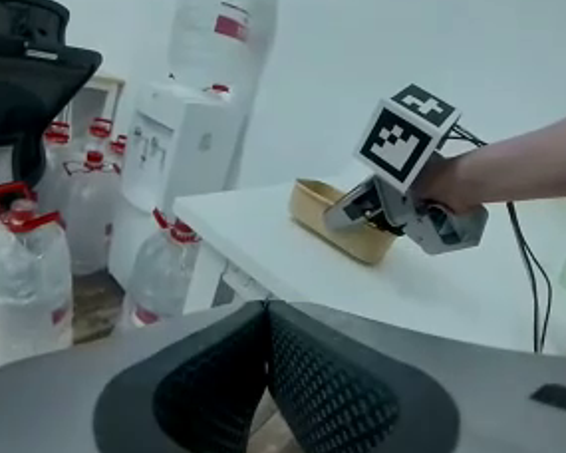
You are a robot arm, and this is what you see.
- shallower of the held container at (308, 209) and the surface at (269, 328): The surface at (269, 328).
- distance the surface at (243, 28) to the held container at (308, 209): 80 cm.
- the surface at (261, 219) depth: 44 cm.
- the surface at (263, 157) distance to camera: 107 cm.
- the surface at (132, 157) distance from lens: 100 cm.
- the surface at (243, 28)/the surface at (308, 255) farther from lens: The surface at (243, 28).
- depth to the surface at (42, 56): 58 cm.
